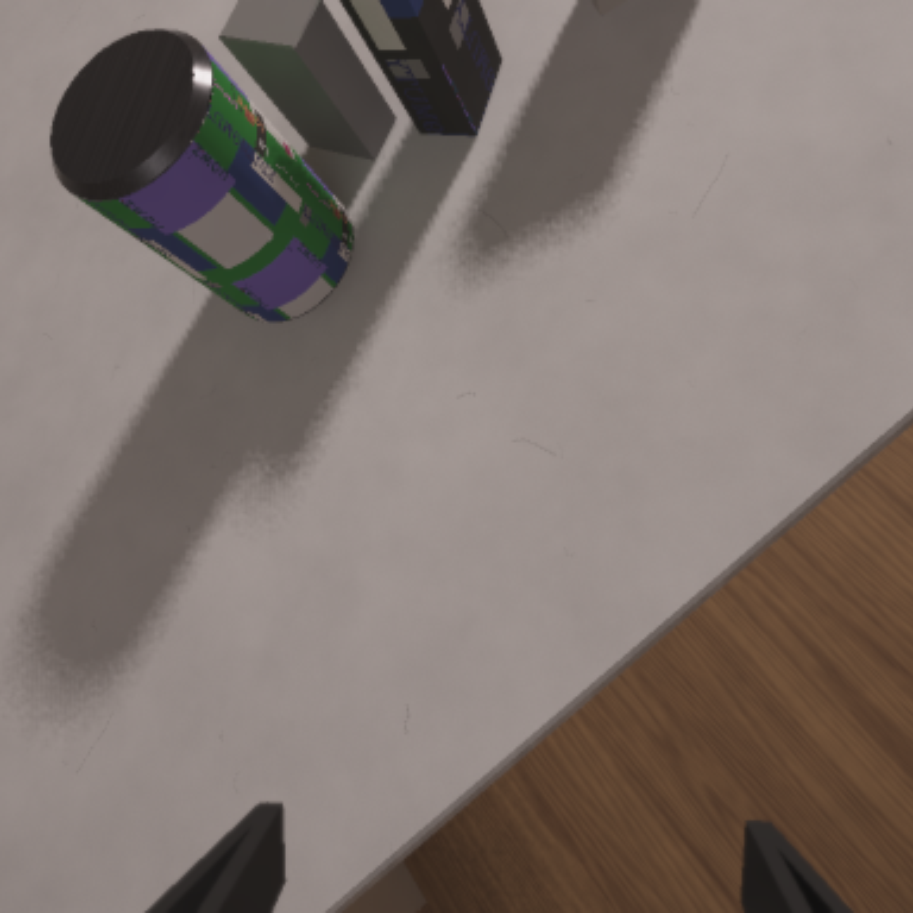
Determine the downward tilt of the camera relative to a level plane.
64 degrees
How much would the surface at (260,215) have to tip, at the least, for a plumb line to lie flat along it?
0 degrees
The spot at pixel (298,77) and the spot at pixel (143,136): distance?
9.1 centimeters
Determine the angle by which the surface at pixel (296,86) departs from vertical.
0 degrees
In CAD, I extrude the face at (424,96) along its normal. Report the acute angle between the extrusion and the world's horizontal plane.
0 degrees
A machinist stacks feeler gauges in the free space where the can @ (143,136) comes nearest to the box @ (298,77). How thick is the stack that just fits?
2.5 centimeters
